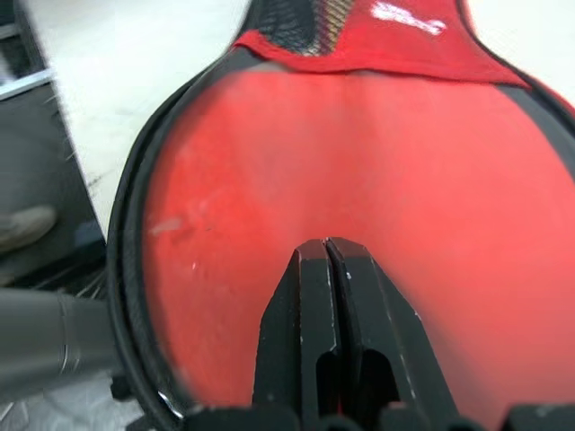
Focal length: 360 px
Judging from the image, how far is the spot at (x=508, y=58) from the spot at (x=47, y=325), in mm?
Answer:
450 millimeters
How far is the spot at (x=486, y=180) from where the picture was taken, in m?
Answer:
0.124 meters
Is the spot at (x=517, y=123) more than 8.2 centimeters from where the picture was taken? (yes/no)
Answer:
yes
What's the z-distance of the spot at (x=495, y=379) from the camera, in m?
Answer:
0.092 meters
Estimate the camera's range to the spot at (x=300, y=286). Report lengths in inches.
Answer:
2.9 inches
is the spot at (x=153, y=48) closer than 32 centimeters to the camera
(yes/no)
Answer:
yes
